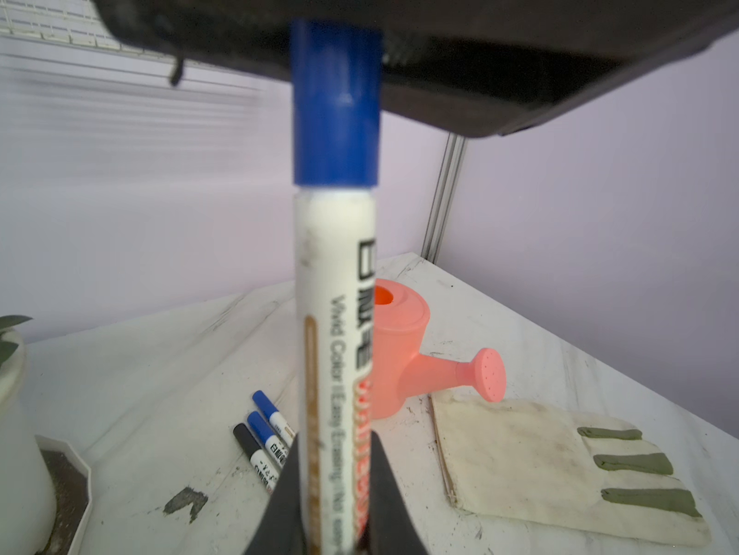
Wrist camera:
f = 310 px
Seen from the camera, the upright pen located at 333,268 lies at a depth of 46 mm.
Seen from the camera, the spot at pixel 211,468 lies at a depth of 273 mm.
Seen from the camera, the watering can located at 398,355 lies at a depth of 318 mm.
